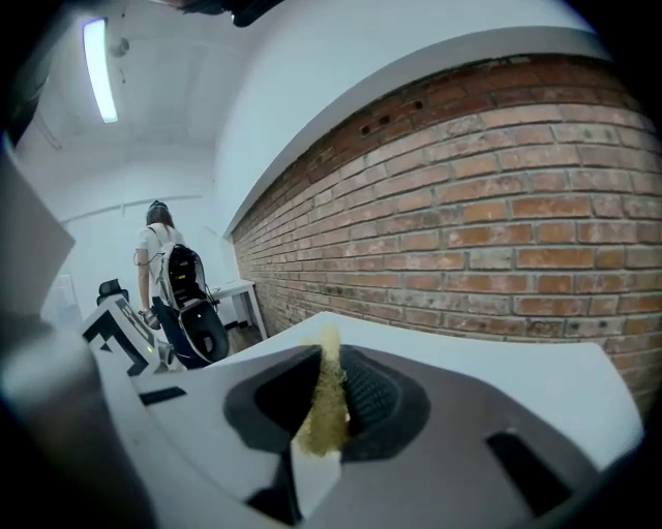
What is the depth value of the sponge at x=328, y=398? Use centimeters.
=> roughly 8.9cm
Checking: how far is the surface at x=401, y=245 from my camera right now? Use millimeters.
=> roughly 440mm
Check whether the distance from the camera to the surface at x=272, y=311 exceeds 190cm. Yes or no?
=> no
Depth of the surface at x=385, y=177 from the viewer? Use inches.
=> roughly 16.8in
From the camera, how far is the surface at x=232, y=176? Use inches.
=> roughly 43.1in
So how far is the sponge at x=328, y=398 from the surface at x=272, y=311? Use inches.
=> roughly 54.2in
